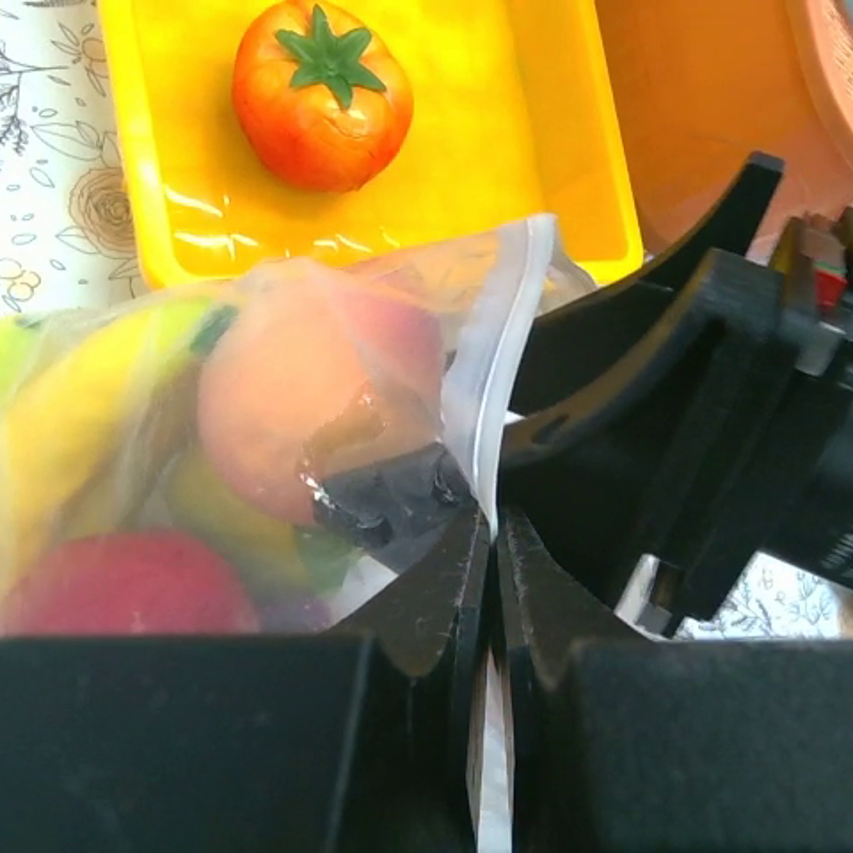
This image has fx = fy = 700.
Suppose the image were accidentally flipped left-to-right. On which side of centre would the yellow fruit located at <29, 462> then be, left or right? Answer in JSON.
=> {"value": "right"}
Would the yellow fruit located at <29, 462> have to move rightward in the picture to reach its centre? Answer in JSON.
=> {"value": "yes"}
